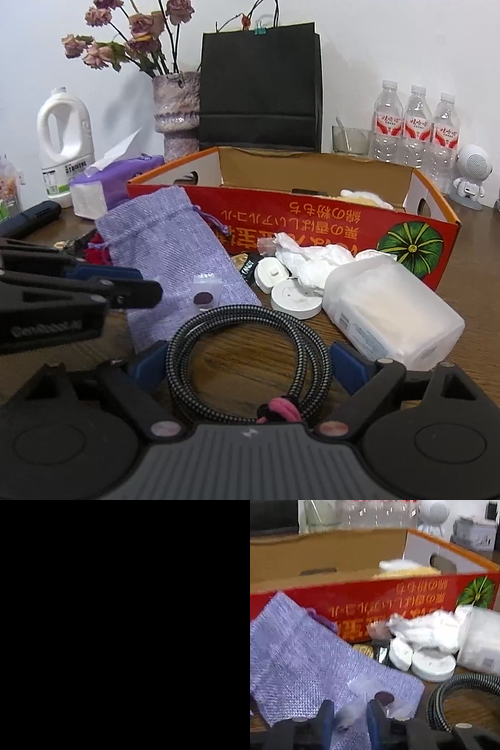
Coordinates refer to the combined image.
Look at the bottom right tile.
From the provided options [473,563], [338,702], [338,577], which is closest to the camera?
[338,702]

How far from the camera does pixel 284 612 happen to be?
185 mm

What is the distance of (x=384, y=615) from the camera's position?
26.3 centimetres

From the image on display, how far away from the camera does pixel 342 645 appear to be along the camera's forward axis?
230 millimetres

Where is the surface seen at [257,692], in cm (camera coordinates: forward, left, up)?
(15.1, 6.7, -3.9)

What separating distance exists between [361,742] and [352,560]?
0.344 metres

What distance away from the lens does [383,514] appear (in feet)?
2.038

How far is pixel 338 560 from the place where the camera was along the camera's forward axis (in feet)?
1.479

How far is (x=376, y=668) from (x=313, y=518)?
466mm

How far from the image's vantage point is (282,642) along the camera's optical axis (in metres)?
0.174

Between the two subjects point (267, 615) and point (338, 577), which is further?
point (338, 577)

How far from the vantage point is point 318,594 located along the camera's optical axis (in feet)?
0.735

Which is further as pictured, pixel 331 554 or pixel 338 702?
pixel 331 554

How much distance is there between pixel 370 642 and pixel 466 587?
116mm

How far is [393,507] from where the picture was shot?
61.8 centimetres

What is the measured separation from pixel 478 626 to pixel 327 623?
0.135m

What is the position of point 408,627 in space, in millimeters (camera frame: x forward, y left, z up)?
(251, -29, -2)
